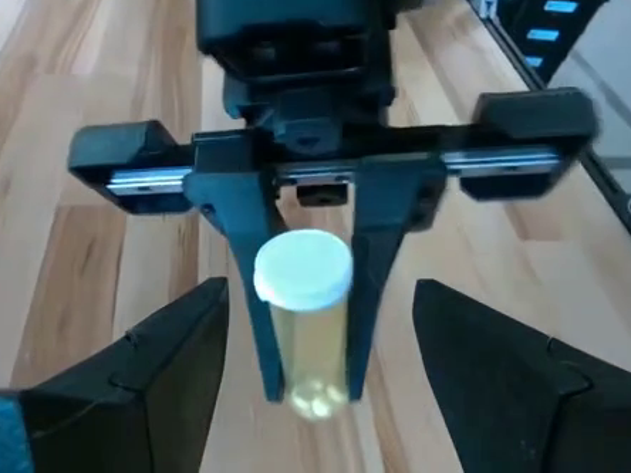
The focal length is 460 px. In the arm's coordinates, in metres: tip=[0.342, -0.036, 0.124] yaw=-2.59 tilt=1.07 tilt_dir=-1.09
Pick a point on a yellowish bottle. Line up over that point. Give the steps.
Yellowish bottle: at (303, 262)
Going straight down, the gripper lands at: (317, 338)
Offset right in the picture ≈ -0.006 m
Offset up in the picture ≈ 0.015 m
Picture right, in the arm's axes = (cos(yaw), sin(yaw)) = (cos(-2.59), sin(-2.59)) = (-0.852, -0.524)
Picture up, in the arm's axes = (-sin(yaw), cos(yaw)) = (0.524, -0.852)
Move = offset right * picture right + offset up * picture up = -0.006 * (-0.852, -0.524) + 0.015 * (0.524, -0.852) = (0.013, -0.010) m
New position = tip + move = (0.342, -0.036) + (0.013, -0.010) = (0.355, -0.046) m
Distance to move = sqrt(0.013^2 + (-0.010)^2) = 0.016 m
Lined up already (within 0.02 m)? 0.016 < 0.02, so yes
